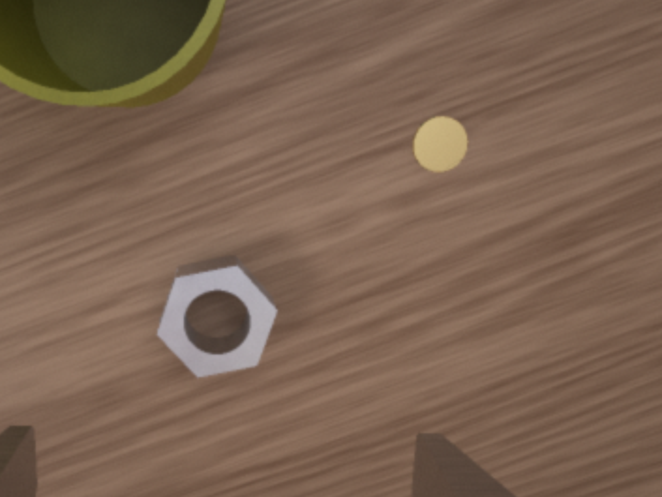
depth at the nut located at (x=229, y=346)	10 inches
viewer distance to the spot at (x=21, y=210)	10 inches
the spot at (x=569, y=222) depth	12 inches
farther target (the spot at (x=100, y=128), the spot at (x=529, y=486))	The spot at (x=529, y=486)
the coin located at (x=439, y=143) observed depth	11 inches
